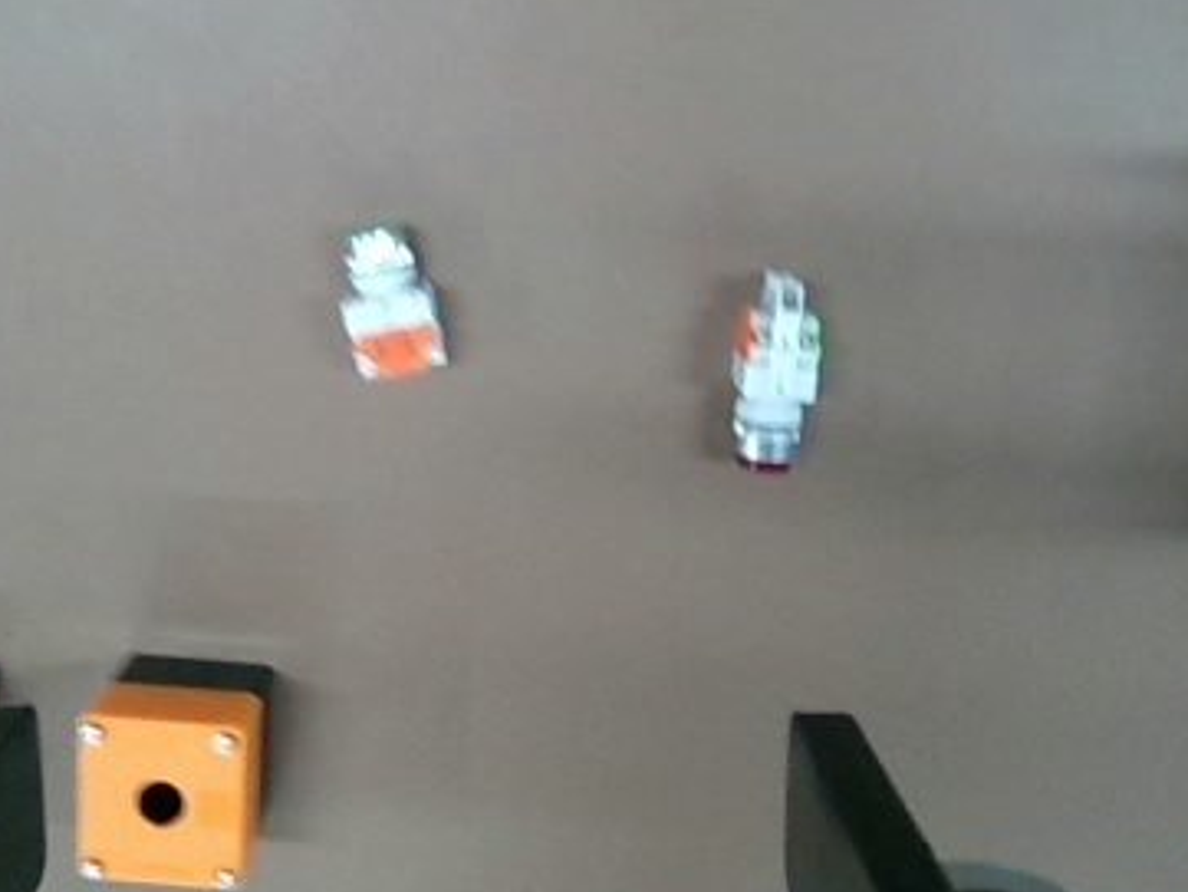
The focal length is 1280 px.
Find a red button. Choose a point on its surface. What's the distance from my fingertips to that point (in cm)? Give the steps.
Where the fingertips would meet: pixel (414, 786), depth ≈ 16.4 cm
Red button: pixel (774, 373), depth ≈ 53.6 cm
Ahead = object depth − fingertip depth = 53.6 − 16.4 = 37.2 cm
Right of the fingertips ≈ 12.8 cm
Down from the fingertips ≈ -3.3 cm
Total distance = √(ahead² + right² + down²) = √(37.2² + 12.8² + (-3.3)²) = 39.5 cm
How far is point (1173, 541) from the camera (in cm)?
58.0
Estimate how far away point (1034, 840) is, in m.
0.60
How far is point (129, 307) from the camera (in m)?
0.58
